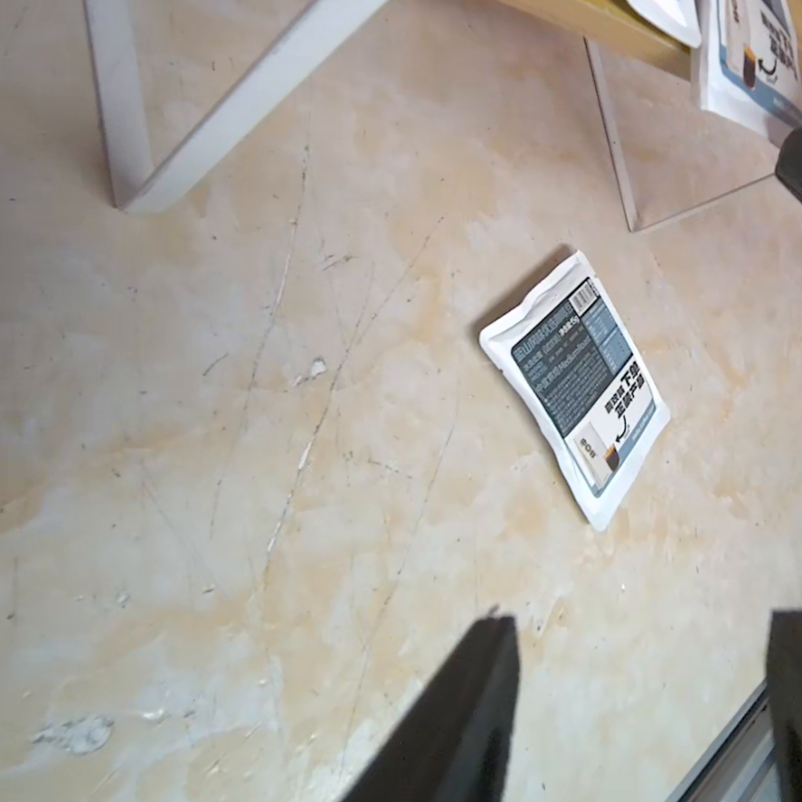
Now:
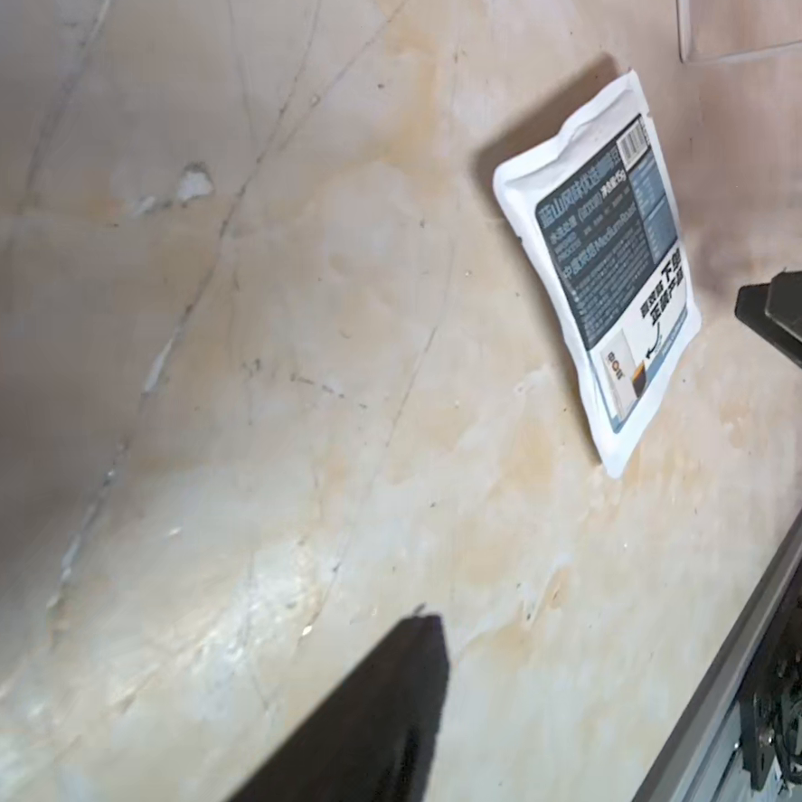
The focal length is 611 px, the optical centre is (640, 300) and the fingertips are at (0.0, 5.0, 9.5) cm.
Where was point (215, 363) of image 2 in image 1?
[330, 453]
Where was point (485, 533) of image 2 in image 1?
[498, 563]
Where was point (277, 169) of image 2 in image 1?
[356, 353]
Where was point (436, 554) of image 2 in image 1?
[464, 572]
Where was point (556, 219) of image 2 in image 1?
[527, 355]
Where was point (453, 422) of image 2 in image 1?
[468, 488]
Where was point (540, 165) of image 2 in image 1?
[512, 324]
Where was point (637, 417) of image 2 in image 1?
[616, 485]
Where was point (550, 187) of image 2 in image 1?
[519, 336]
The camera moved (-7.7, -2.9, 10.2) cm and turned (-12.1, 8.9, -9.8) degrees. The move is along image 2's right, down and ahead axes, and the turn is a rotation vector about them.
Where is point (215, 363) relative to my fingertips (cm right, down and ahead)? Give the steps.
Same point in image 1: (330, 453)
Lens distortion: small, but non-square pixels can throw off triangulation
Depth ≈ 11.9 cm
Right of the camera = (x − centre x) × depth / focal length = (215 − 640) × 11.9 / 611 = -8.3 cm
Down from the camera = (y − centre y) × depth / focal length = (363 − 300) × 11.9 / 611 = 1.2 cm
From the fingertips = (right, down, depth) − fingertips = (-8.3, 1.2, 11.9) − (0.0, 5.0, 9.5) = (-8.3, -3.8, 2.4) cm
Between the fingers? no
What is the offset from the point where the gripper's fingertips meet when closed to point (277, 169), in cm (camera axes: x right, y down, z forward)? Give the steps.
Same point in image 1: (356, 353)
Lens distortion: small, but non-square pixels can throw off triangulation
Depth ≈ 12.9 cm
Right of the camera ≈ -7.7 cm
Down from the camera ≈ -2.6 cm
From the fingertips = (right, down, depth) − fingertips = (-7.7, -2.6, 12.9) − (0.0, 5.0, 9.5) = (-7.7, -7.6, 3.4) cm
Between the fingers? no
